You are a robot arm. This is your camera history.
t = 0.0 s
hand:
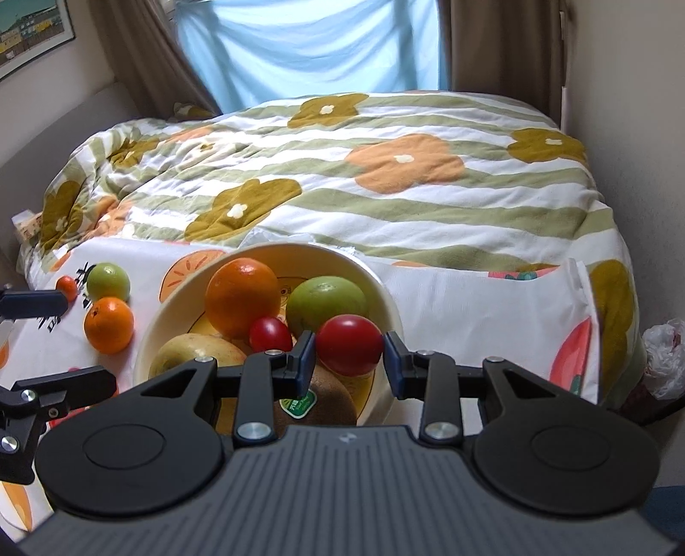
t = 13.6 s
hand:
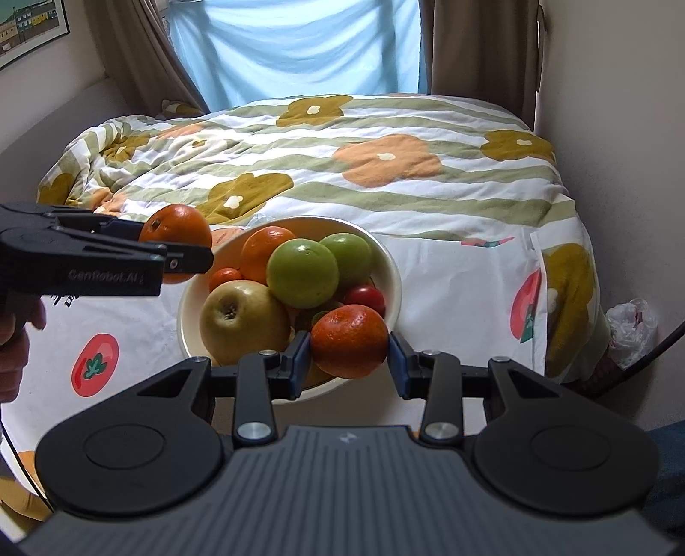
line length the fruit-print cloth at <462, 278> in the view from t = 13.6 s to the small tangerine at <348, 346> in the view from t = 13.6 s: 0.207 m
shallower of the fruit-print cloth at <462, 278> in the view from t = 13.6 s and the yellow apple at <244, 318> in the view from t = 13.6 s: the yellow apple
